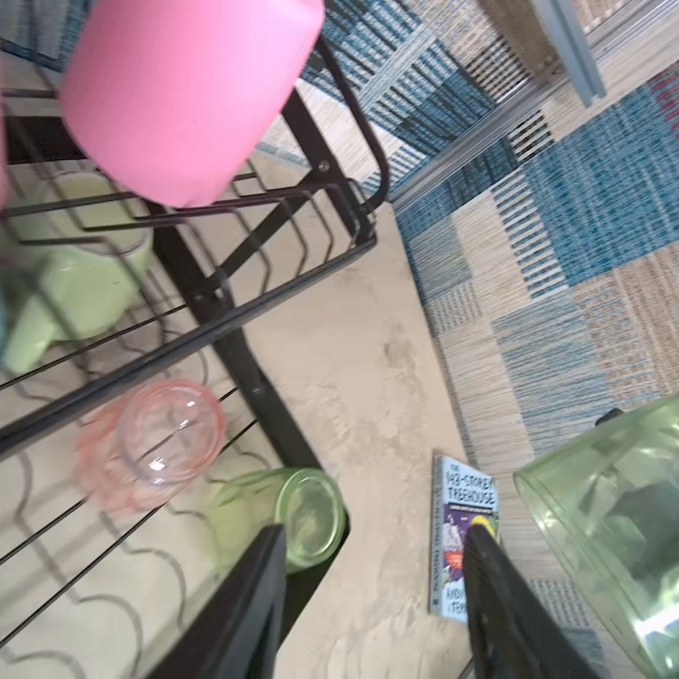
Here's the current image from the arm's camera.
Q1. Suppose a hand presses on the camera-view left side of the pale-green mug near (80, 274) and shoves it sideways; will the pale-green mug near (80, 274) go away from the gripper or toward the gripper?
A1. toward the gripper

Q2. If the pale-green mug near (80, 274) switched sides relative to the gripper, would it end up on the camera's right?
A2. yes

Q3. Which side edge, left or right, could the dish rack near (5, 581) reach with the shorter sideways trip?
A3. left

